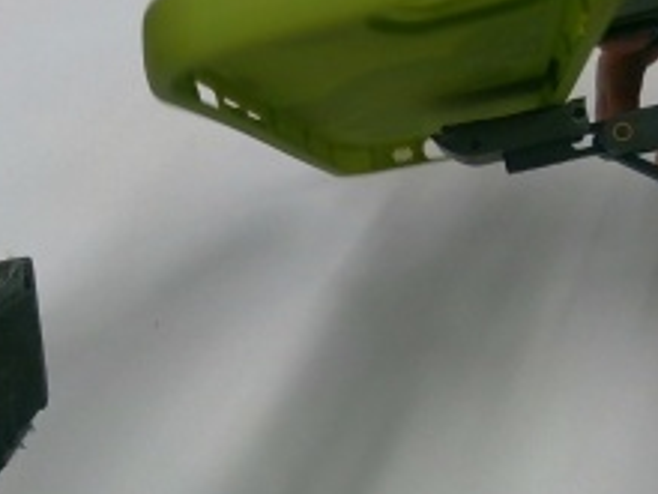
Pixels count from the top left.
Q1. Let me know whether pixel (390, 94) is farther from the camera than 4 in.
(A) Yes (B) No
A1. A

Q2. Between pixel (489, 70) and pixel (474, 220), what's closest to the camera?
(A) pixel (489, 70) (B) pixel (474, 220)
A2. A

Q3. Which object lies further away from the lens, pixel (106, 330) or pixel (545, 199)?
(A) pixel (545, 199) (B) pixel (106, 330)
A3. A

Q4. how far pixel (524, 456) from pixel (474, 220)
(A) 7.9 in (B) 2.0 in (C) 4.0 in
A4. C

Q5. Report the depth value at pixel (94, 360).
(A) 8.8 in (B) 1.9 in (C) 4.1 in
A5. A

